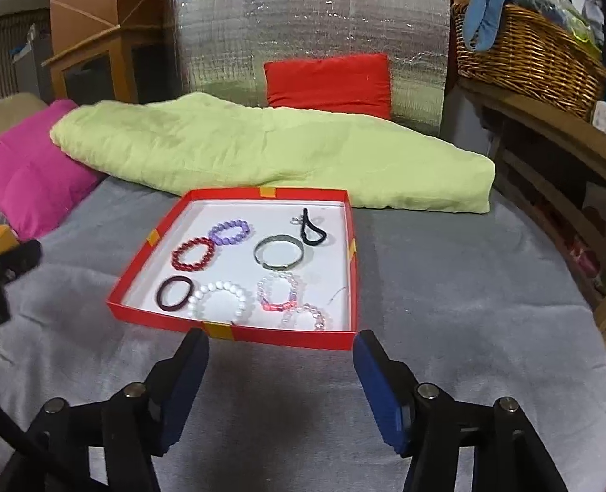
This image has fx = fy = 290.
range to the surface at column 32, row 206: 396 mm.
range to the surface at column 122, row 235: 411 mm.
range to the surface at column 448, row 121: 916 mm.
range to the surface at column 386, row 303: 311 mm.
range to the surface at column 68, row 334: 252 mm.
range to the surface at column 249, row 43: 828 mm.
